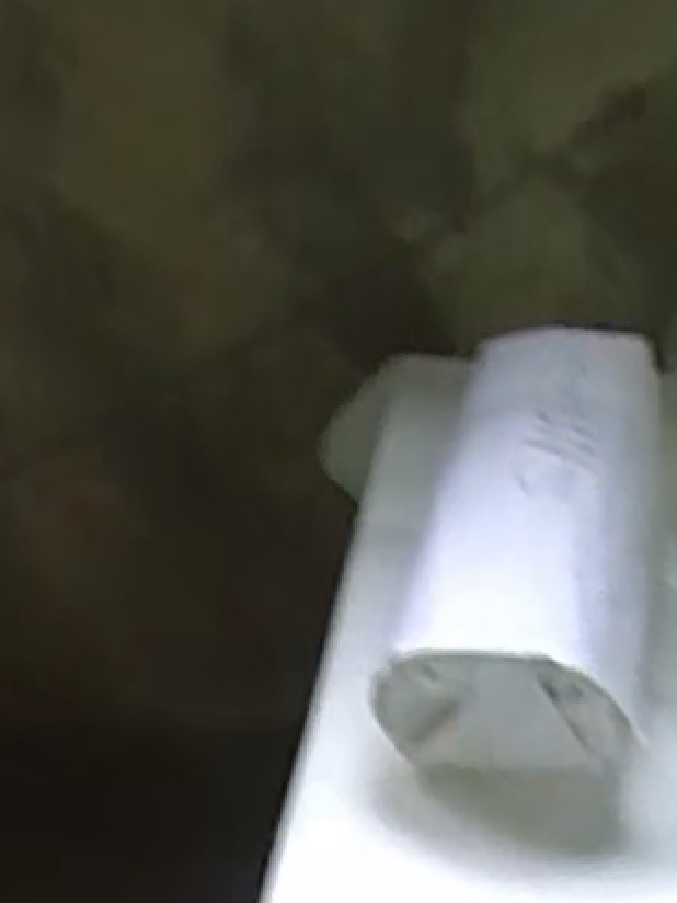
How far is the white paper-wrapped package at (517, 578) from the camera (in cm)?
62.5
